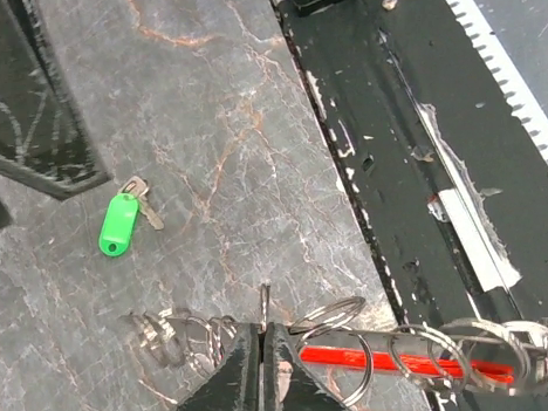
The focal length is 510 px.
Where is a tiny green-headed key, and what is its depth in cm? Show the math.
Pixel: (124, 206)
Edge pixels: (110, 256), (127, 194)
Apparent size = √((127 − 110)² + (256 − 194)²) = 64 px
Real size ≈ 4.8 cm
Distance from the camera = focal length × real size / apparent size = 510 × 4.8 / 64 = 38.2 cm
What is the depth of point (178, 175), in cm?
38.1
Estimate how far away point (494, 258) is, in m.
0.295
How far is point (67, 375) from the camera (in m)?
0.352
